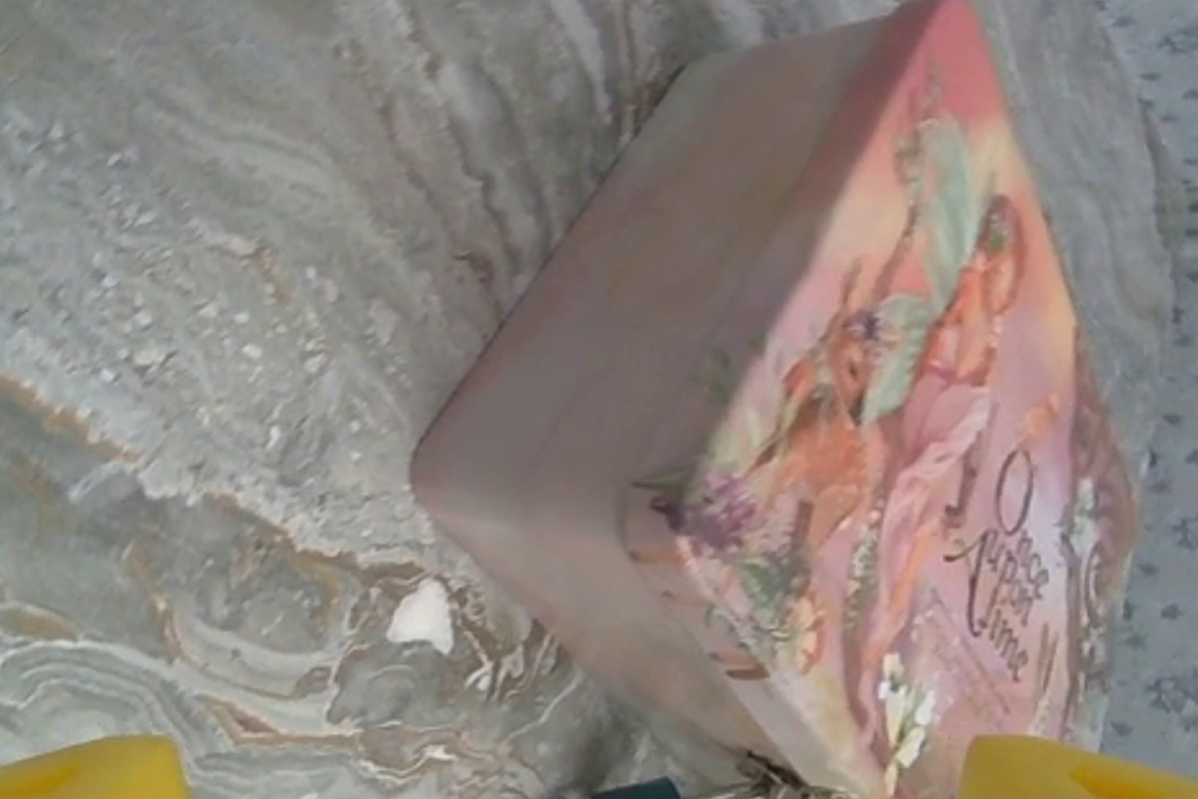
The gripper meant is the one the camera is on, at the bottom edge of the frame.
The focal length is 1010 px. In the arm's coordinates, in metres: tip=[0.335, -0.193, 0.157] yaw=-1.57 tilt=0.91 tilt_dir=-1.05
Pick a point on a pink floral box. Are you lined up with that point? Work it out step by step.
Pink floral box: at (781, 449)
Going straight down, the gripper lands at: (1, 573)
Error right in the image ≈ 0.125 m
Error up in the image ≈ 0.020 m
Image right, in the arm's axes = (cos(yaw), sin(yaw)) = (cos(-1.57), sin(-1.57)) = (0.001, -1.000)
Image up, in the arm's axes = (-sin(yaw), cos(yaw)) = (1.000, 0.001)
Move = error right · image right + error up · image up = 0.125 · (0.001, -1.000) + 0.020 · (1.000, 0.001) = (0.020, -0.125) m
Target = tip + move = (0.335, -0.193) + (0.020, -0.125) = (0.355, -0.318) m
Distance to move = √(0.020² + (-0.125)²) = 0.127 m
Lined up (within 0.02 m)? 0.127 ≥ 0.02, so no
